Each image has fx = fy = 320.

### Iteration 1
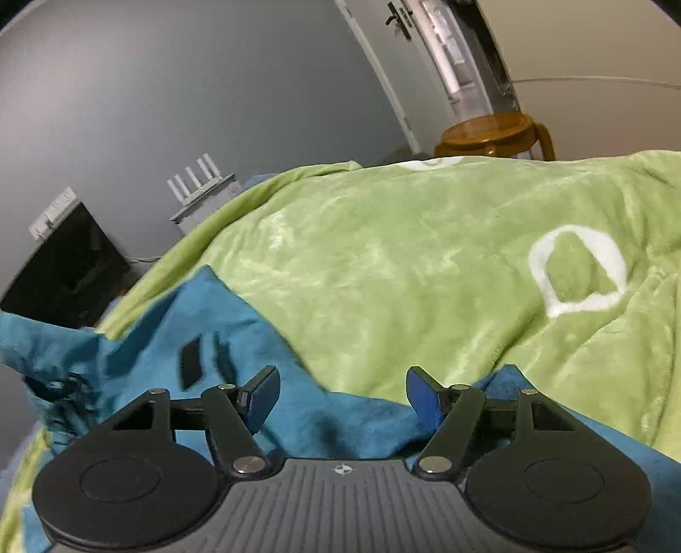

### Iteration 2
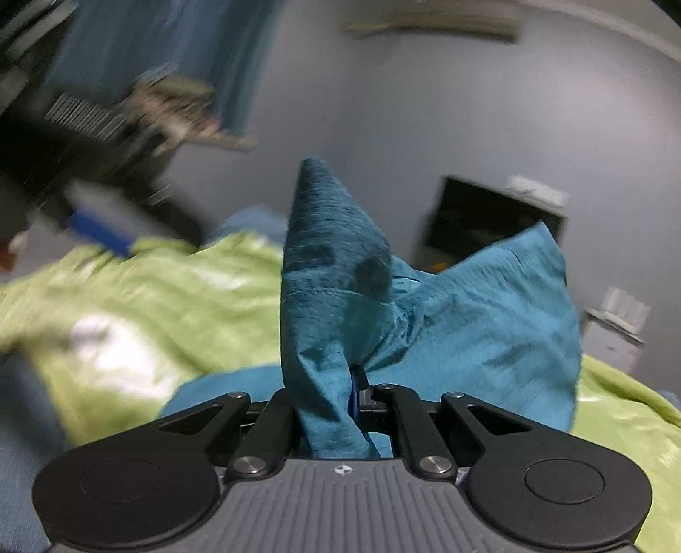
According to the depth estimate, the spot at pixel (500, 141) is 1.771m from the camera.
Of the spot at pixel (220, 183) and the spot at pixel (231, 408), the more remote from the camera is the spot at pixel (220, 183).
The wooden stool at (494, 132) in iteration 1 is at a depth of 0.846m.
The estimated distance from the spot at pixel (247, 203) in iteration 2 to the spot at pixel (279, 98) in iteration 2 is 0.862m.
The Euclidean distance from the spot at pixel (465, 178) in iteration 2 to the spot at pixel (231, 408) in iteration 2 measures 2.219m.
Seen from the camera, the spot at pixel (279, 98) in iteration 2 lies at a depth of 2.025m.
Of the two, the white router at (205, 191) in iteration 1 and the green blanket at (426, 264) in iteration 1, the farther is the white router.
